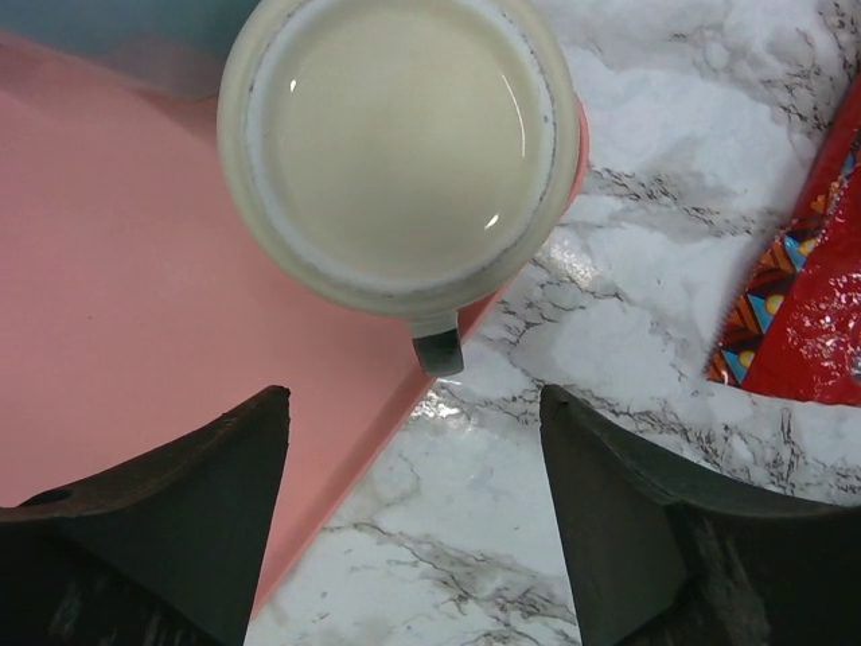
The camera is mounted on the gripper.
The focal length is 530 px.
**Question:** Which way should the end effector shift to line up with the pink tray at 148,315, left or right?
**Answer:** left

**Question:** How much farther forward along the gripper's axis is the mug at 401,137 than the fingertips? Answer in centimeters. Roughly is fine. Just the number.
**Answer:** 3

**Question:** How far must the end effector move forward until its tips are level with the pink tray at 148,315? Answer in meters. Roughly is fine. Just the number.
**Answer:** 0.06

